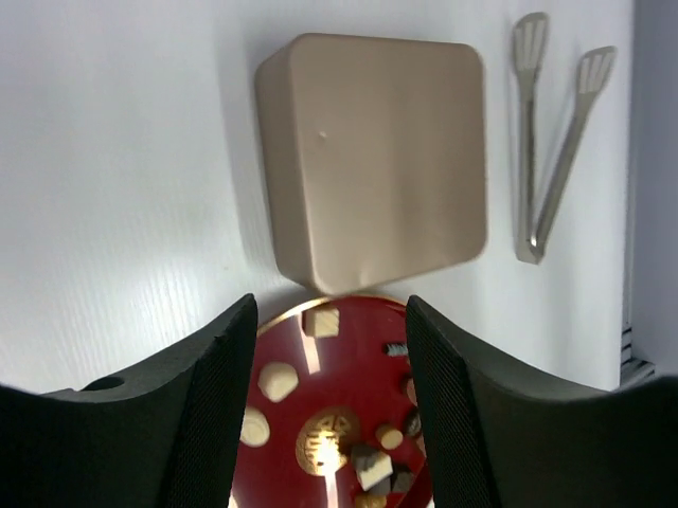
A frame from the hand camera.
Prompt: Depth of pixel (146, 312) from the viewer?
Response: 31 cm

Prompt: How far away does pixel (632, 358) sit from the point where this was shot?
Response: 73 cm

Prompt: I'd like the distance from the camera to pixel (189, 301).
Response: 32 cm

Prompt: Determine whether pixel (52, 175) is located at a distance greater than 40 cm from the camera.
Response: No

Prompt: Checking: how far is pixel (605, 180) from my camera right now?
Response: 58 cm

